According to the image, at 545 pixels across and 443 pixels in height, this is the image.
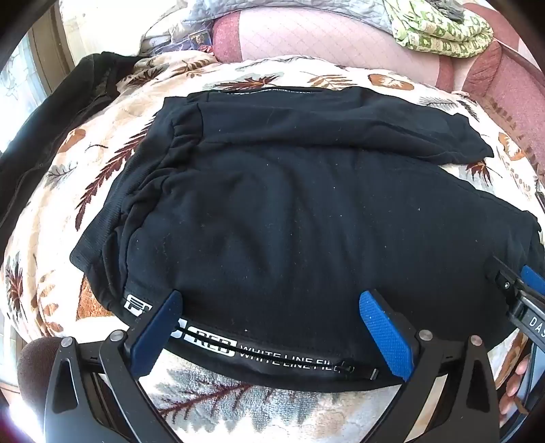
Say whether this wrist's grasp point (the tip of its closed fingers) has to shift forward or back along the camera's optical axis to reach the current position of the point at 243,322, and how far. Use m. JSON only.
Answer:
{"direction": "back", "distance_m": 0.030}

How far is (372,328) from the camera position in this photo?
85 millimetres

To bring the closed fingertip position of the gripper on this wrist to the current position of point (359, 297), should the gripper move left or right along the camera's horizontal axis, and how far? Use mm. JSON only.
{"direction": "right", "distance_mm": 49}

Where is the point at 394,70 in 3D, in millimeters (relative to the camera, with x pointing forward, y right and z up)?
(403, 362, 464)

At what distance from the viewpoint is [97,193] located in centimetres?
16.6

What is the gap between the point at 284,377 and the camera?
87 millimetres

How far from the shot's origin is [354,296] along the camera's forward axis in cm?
10.7

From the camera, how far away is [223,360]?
0.092 m

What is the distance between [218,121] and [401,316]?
21.3cm

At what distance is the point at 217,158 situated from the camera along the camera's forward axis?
17.4 centimetres

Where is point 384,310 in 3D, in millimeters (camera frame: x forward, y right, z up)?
(81, 52, -38)

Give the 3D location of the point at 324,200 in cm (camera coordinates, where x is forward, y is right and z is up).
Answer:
(14.3, 3.7, 1.9)

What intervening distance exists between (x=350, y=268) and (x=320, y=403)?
0.082 metres

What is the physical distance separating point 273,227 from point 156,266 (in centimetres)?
7.6

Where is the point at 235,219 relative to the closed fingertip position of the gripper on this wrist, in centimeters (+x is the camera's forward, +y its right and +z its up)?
(0.1, -2.2, 4.0)

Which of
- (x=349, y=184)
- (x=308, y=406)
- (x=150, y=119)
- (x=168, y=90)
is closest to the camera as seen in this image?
(x=308, y=406)

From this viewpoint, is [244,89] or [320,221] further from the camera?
[244,89]

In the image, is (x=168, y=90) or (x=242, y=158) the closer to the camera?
(x=242, y=158)

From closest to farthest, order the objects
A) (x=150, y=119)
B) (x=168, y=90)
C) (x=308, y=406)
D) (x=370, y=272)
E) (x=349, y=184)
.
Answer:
(x=308, y=406) → (x=370, y=272) → (x=349, y=184) → (x=150, y=119) → (x=168, y=90)

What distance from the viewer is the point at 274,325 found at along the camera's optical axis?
0.100 m

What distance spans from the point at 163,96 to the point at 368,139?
13.52 inches

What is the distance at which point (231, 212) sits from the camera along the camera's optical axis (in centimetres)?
13.5

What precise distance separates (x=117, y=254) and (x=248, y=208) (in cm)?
10.0

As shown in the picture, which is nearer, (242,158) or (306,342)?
(306,342)

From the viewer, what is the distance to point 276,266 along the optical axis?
116 mm

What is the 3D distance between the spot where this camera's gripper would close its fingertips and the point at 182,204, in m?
0.079

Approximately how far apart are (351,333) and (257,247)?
73 mm
